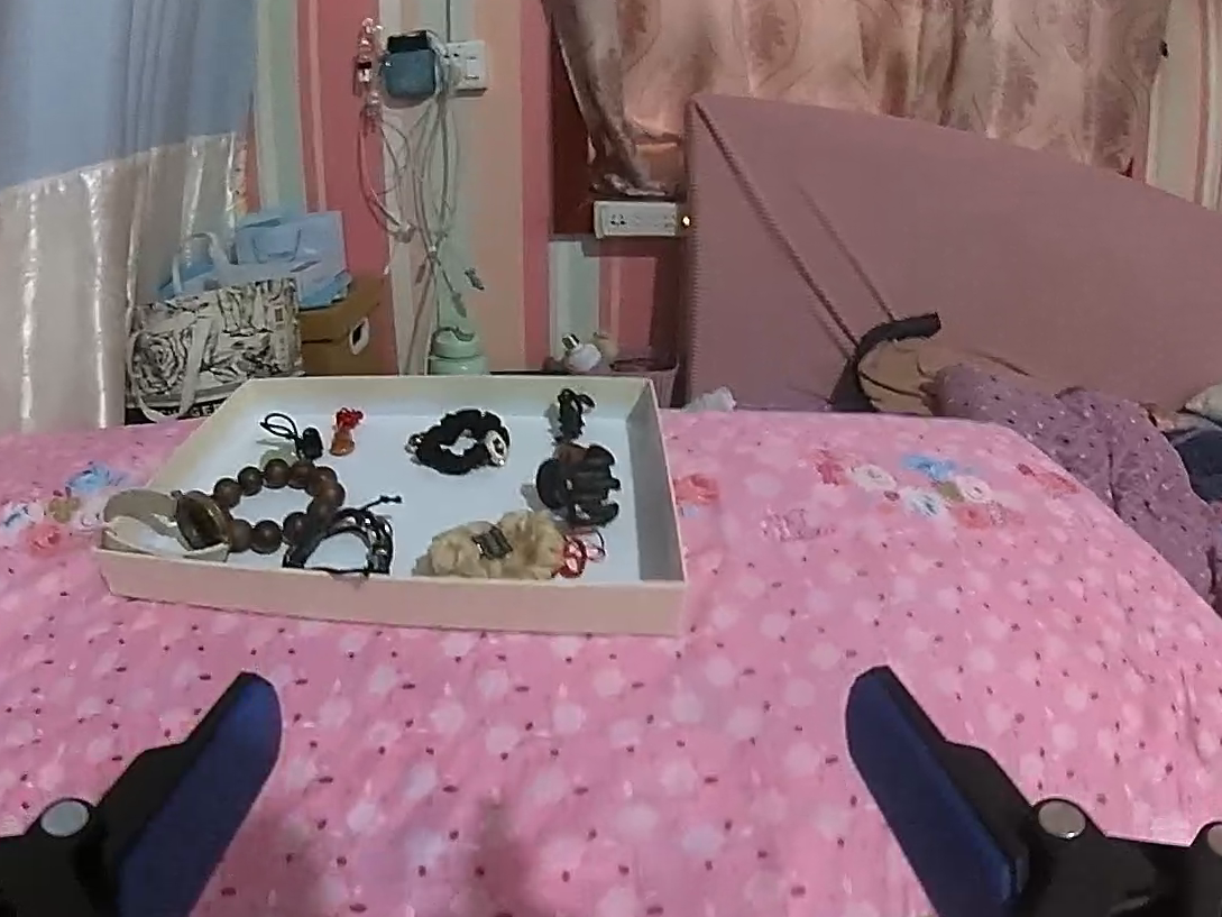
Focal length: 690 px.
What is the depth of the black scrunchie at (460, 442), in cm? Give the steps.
Real size ~ 7.1 cm
Edges: (408, 453), (508, 432)
Size in the image = sqrt((508 - 408)**2 + (453 - 432)**2) = 102 px
Depth = focal length * real size / size in the image = 690 * 7.1 / 102 = 48.0 cm
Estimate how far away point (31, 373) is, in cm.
59.8
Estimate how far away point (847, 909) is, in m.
0.195
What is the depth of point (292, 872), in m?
0.211
